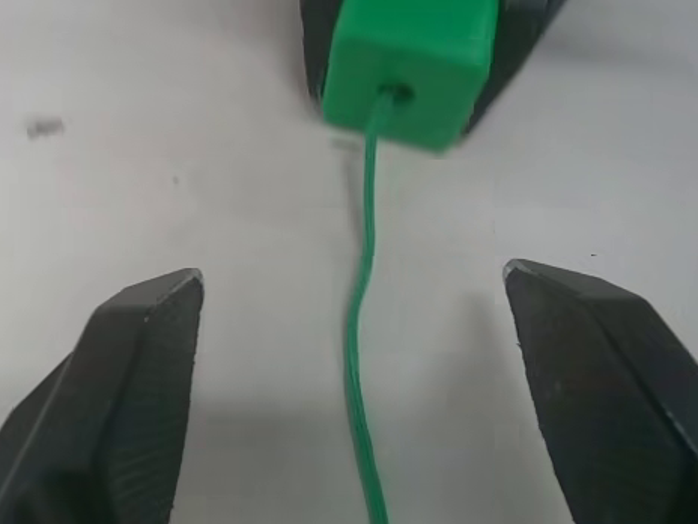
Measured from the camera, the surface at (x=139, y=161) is 11.3 centimetres away.
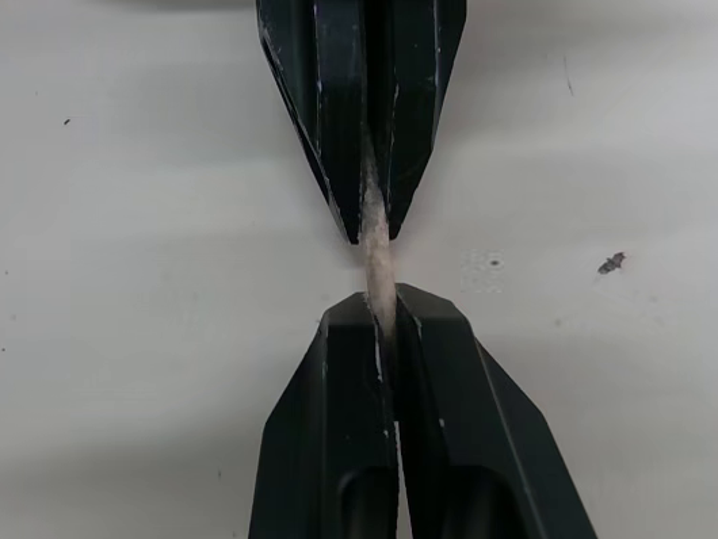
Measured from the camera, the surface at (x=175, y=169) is 11.2 centimetres away.
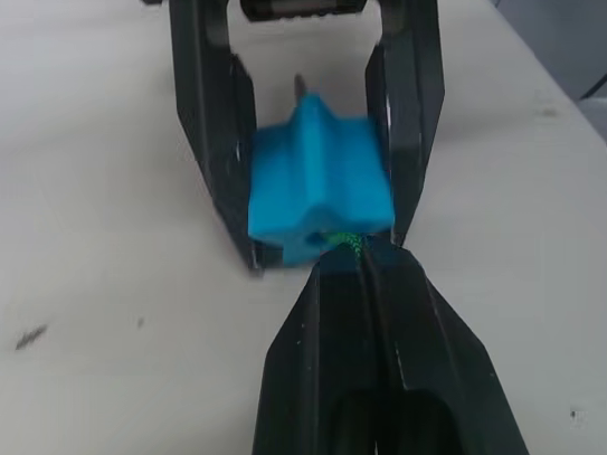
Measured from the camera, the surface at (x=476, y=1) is 17.1 centimetres away.
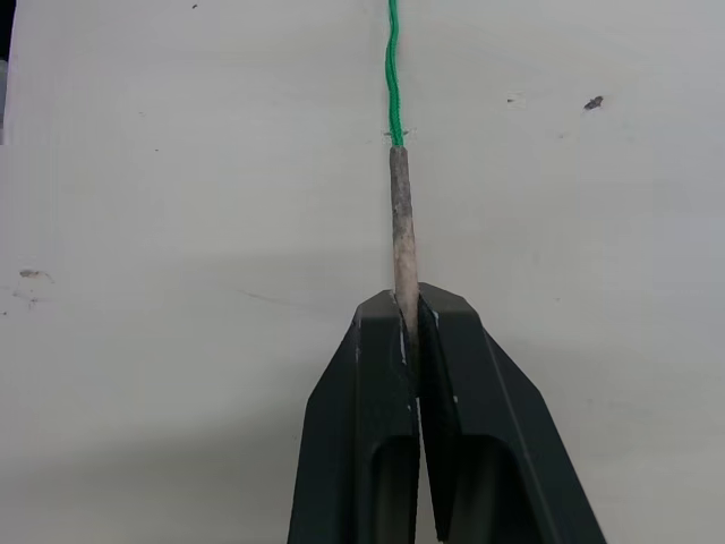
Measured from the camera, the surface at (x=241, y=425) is 9.4 centimetres away.
